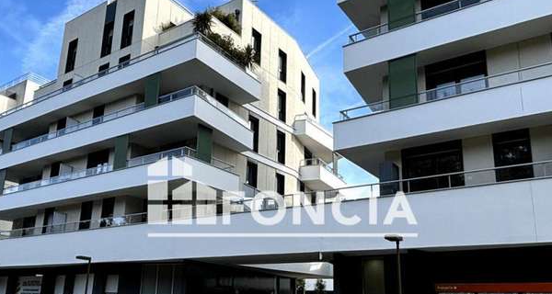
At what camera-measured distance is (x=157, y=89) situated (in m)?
22.4

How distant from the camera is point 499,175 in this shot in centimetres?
1415

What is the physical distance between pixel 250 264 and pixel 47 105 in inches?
638

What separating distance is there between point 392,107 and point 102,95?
1630 cm

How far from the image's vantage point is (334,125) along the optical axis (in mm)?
16833

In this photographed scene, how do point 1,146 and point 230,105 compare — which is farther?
point 1,146

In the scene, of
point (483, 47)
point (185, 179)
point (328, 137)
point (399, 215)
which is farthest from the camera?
point (328, 137)

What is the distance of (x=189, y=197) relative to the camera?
65.3 feet

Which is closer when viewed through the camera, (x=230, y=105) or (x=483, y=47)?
(x=483, y=47)

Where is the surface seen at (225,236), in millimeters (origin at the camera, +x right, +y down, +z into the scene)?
(-2000, 3648, 16908)

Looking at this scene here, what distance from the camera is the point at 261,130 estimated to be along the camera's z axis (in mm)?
27368

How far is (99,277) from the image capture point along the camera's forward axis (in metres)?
21.9

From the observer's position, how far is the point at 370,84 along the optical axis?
1869 centimetres

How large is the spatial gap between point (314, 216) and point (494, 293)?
6320 millimetres

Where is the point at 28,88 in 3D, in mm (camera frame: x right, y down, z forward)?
(-21858, -4917, 39072)

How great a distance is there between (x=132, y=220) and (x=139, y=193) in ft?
4.53

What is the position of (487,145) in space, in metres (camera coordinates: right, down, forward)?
(7.26, 0.02, 14.80)

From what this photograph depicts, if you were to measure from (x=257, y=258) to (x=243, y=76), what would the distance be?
10590 mm

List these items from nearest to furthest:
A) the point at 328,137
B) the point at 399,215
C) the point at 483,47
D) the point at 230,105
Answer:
the point at 399,215
the point at 483,47
the point at 230,105
the point at 328,137

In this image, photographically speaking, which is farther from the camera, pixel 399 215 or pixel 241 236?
pixel 241 236

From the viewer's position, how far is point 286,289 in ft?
102

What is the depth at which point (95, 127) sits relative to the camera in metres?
23.4

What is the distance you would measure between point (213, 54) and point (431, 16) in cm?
1043
